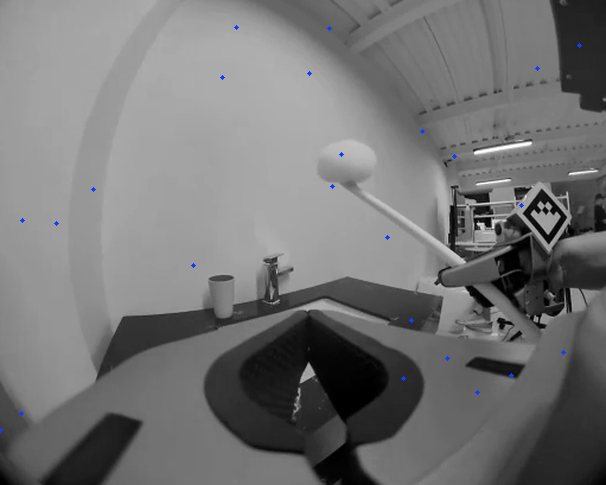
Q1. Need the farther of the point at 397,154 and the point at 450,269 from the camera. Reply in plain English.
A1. It would be the point at 397,154.

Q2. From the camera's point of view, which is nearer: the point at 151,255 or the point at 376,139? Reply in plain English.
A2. The point at 151,255, I think.

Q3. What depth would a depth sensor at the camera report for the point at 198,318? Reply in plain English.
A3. About 58.7 cm.

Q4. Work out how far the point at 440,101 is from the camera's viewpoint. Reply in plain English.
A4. That's 184.0 cm.

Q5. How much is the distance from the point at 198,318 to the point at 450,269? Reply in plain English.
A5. About 73.3 cm apart.

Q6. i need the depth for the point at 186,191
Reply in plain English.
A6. Close to 58.0 cm.

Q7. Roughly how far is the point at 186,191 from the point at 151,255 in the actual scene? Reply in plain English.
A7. I'd say 26.2 cm.

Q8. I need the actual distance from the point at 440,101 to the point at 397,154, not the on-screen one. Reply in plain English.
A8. About 170.3 cm.

